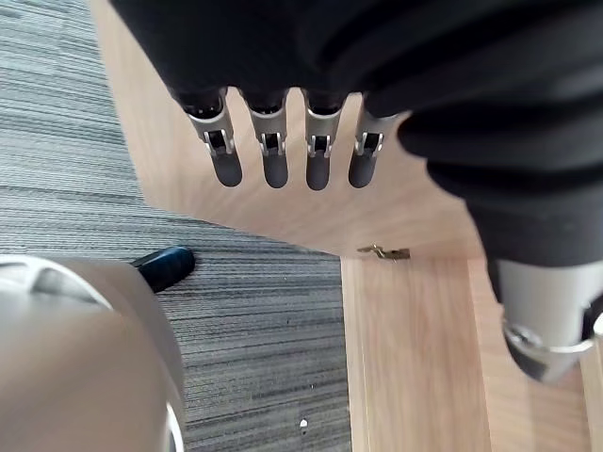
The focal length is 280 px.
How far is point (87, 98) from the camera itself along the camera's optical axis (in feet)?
1.79

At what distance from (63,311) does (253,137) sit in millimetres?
167

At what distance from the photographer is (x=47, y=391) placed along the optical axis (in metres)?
0.11

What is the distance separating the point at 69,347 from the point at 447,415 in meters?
0.76

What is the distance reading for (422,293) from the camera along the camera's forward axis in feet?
2.26

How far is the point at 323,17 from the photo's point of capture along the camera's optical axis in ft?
0.14

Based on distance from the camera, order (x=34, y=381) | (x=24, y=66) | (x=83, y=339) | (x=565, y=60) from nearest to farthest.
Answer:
(x=565, y=60), (x=34, y=381), (x=83, y=339), (x=24, y=66)

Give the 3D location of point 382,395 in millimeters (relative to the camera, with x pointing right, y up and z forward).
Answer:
(152, -339, 605)

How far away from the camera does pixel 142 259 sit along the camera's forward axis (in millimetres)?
498

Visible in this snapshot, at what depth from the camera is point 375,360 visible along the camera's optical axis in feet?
2.02

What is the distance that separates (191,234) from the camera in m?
0.57

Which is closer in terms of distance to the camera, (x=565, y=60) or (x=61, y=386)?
(x=565, y=60)

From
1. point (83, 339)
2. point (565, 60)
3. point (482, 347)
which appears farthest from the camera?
point (482, 347)

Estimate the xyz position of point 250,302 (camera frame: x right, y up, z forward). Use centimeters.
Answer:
(-12.4, -14.1, 59.5)

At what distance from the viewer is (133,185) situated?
1.802ft

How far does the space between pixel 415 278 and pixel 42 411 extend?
0.68m

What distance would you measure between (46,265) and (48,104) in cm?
55.3

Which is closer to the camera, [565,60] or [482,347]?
[565,60]

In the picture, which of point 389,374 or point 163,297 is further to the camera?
point 389,374

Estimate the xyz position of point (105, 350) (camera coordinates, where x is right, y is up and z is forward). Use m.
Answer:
(-0.096, -0.054, 0.135)

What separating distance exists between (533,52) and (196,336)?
602mm

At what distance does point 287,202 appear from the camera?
0.37m

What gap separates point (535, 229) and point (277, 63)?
5.2cm
